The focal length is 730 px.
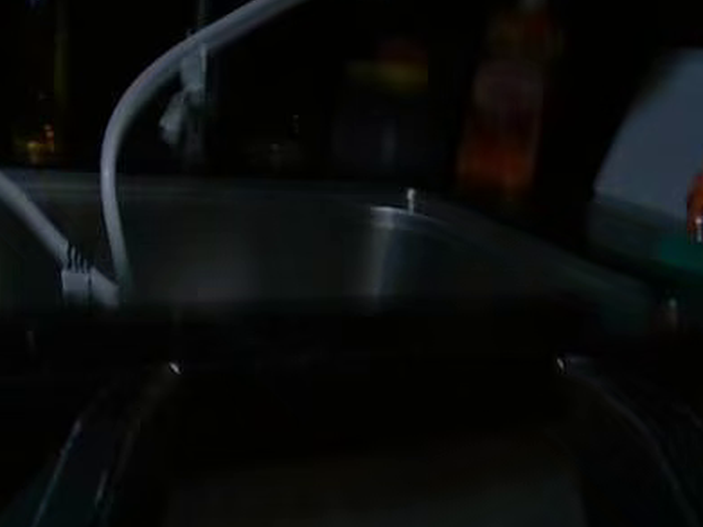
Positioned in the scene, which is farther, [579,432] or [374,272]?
[374,272]

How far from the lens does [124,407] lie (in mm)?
86

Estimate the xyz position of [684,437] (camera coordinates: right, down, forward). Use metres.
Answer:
(0.038, 0.020, 0.084)

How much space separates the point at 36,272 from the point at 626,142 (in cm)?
69.9

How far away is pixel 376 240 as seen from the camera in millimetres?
827

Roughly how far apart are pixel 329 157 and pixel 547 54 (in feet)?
0.903

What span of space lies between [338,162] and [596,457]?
31.92 inches

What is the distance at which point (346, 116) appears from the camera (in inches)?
34.69

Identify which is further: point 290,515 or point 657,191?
point 657,191

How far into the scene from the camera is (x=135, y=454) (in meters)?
0.081

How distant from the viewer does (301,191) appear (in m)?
0.808

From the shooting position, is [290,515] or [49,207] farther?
[49,207]

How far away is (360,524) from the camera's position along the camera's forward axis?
1.287ft

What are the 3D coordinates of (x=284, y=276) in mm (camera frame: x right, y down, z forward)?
(-75, 14, 808)

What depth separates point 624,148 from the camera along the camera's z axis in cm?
91.5

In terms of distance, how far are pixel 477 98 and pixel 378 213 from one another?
0.594ft

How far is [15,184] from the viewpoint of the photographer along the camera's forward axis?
0.658m

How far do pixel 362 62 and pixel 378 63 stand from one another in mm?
23

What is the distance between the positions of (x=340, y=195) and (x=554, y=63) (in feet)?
0.923

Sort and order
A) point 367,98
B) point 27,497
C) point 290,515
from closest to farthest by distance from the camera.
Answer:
point 27,497
point 290,515
point 367,98

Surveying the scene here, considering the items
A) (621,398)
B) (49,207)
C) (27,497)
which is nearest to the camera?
(27,497)

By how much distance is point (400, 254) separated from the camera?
2.691 feet

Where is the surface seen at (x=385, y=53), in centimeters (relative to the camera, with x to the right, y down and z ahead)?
(3.8, -24.4, 85.1)
